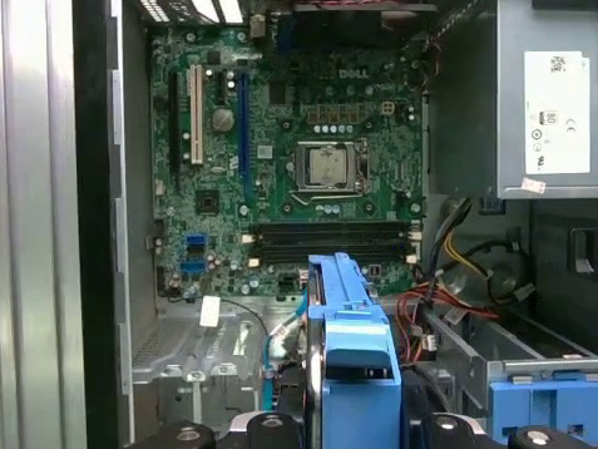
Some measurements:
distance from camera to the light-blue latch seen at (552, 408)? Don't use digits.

Three hundred nineteen millimetres

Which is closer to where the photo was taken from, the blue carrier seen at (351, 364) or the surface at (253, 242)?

The blue carrier seen at (351, 364)

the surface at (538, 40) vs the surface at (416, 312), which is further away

The surface at (416, 312)

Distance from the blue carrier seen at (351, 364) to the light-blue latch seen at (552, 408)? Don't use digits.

Two hundred fifty millimetres

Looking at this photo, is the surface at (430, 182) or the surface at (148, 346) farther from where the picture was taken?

The surface at (430, 182)

